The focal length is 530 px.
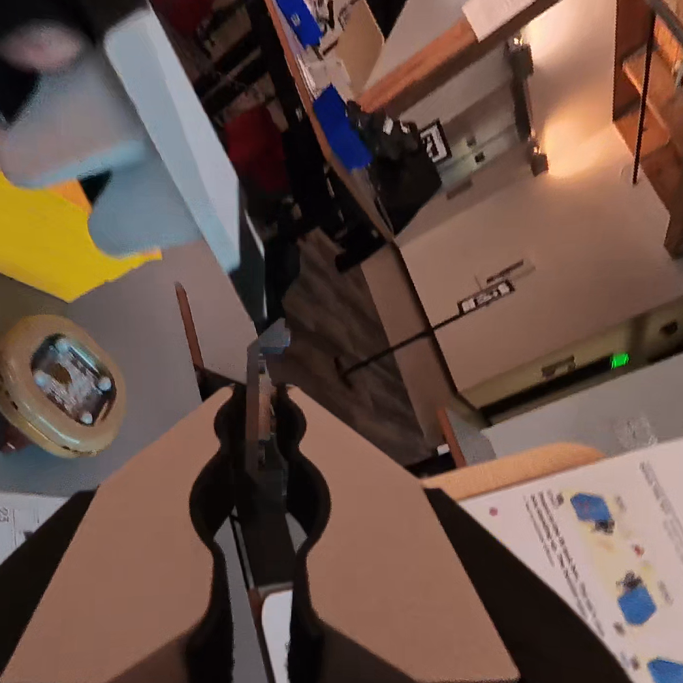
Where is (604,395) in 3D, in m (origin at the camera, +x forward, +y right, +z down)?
(4.365, 1.970, 0.491)

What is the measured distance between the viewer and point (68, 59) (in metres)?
0.150

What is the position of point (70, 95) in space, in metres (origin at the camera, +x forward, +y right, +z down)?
(0.151, -0.077, -0.066)

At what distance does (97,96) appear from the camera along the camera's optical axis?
0.150 metres

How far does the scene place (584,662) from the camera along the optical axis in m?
0.065

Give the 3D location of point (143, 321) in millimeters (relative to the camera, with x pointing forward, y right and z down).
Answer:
(543, -213, -16)

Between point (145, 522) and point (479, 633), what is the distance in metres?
0.053

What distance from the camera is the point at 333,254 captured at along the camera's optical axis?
482.1 cm

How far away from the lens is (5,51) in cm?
14.7

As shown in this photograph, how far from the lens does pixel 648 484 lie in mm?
463

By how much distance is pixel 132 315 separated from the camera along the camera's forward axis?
0.528 meters

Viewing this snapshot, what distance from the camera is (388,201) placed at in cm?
310.3

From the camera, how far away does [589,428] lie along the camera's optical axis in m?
4.323
